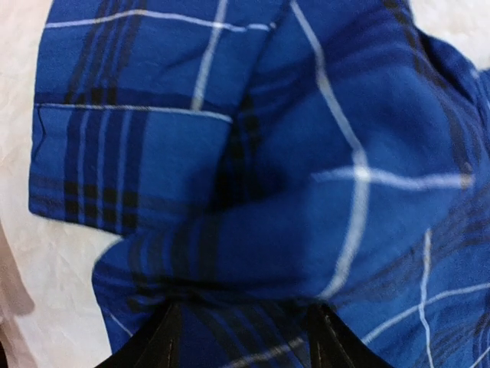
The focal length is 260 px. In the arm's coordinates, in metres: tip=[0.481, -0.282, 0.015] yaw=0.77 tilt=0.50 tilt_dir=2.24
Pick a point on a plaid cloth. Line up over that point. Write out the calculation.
Plaid cloth: pixel (283, 153)
Spot straight below the gripper: (243, 309)
Error right in the picture ≈ 0.015 m
Error up in the picture ≈ 0.063 m
Picture right, in the arm's axes = (cos(yaw), sin(yaw)) = (cos(0.77), sin(0.77)) = (0.718, 0.696)
Picture up, in the arm's axes = (-sin(yaw), cos(yaw)) = (-0.696, 0.718)
Move = error right × picture right + error up × picture up = 0.015 × (0.718, 0.696) + 0.063 × (-0.696, 0.718) = (-0.033, 0.056) m
New position = tip + move = (0.481, -0.282) + (-0.033, 0.056) = (0.448, -0.226) m
Length of the move = √((-0.033)² + 0.056²) = 0.065 m
Lined up to begin with (within 0.02 m)? 0.065 ≥ 0.02, so no
